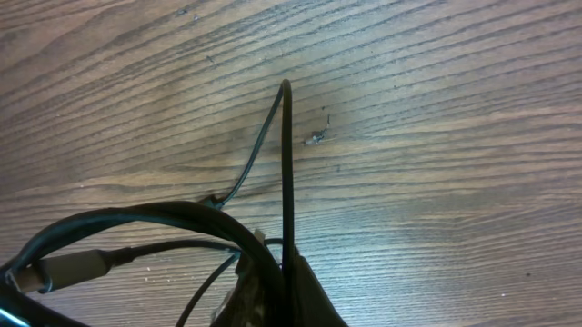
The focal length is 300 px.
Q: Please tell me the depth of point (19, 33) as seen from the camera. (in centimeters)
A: Point (19, 33) sits about 21.8 centimeters away.
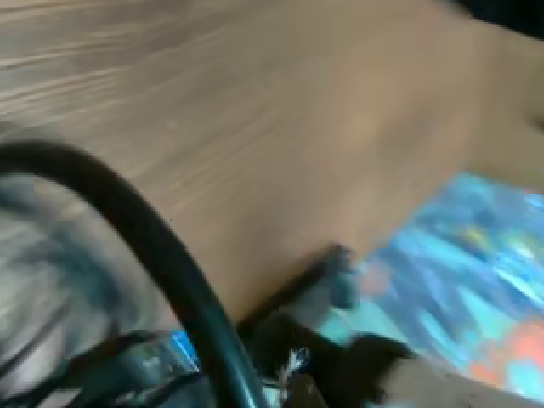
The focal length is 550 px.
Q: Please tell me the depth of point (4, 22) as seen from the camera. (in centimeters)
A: Point (4, 22) sits about 28.7 centimeters away.
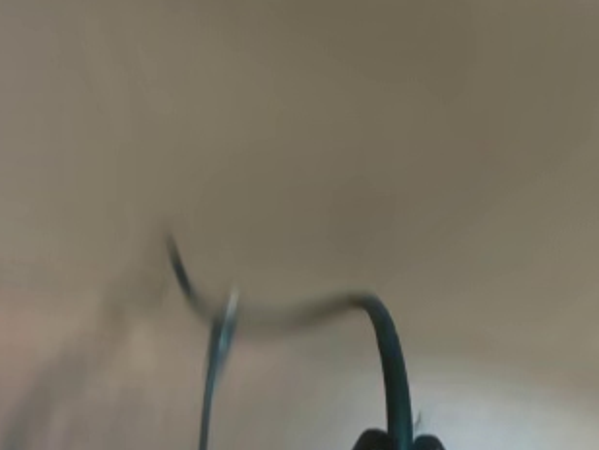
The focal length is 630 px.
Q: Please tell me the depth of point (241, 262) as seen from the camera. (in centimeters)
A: Point (241, 262) sits about 32.1 centimeters away.
